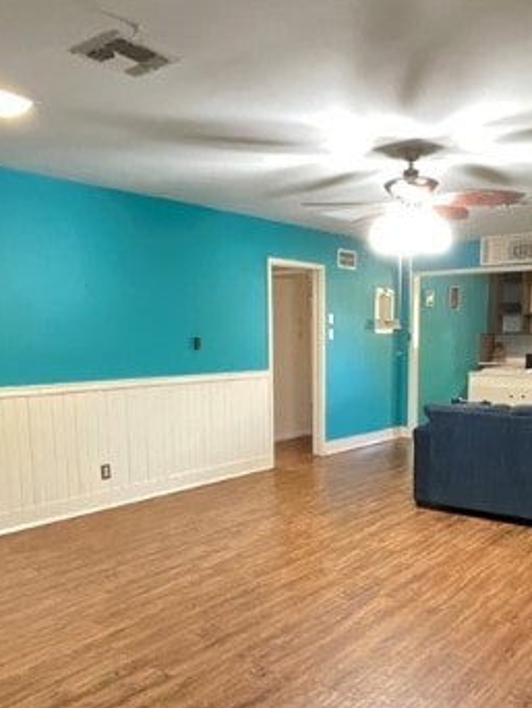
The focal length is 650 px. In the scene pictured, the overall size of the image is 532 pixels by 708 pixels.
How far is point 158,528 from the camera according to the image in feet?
15.0

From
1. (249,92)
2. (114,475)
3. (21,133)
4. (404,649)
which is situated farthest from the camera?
(114,475)

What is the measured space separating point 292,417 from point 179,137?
15.9 feet

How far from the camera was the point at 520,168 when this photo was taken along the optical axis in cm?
437

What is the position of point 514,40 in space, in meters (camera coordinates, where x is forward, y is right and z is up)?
(2.51, 0.92, 1.12)

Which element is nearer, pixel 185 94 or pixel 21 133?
pixel 185 94

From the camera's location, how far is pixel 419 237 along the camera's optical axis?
3.93 metres

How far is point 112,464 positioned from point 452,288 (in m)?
4.99

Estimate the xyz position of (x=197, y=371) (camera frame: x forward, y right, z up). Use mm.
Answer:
(5964, -577, -211)

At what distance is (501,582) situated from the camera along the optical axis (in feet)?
10.9

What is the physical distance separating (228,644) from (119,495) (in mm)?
2705

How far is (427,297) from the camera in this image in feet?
27.3

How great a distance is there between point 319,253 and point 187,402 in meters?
2.36

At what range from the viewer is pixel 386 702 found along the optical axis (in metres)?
2.25

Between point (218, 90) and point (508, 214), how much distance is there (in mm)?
3687

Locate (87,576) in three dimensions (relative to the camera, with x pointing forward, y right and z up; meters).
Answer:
(3.71, -1.00, -1.30)

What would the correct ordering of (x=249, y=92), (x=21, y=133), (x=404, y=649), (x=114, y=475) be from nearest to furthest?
(x=404, y=649) → (x=249, y=92) → (x=21, y=133) → (x=114, y=475)

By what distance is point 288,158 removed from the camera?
4.21 metres

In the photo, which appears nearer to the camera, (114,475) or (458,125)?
(458,125)

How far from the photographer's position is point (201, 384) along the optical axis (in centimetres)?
595

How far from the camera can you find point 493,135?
3651mm

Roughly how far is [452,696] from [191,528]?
2577 mm
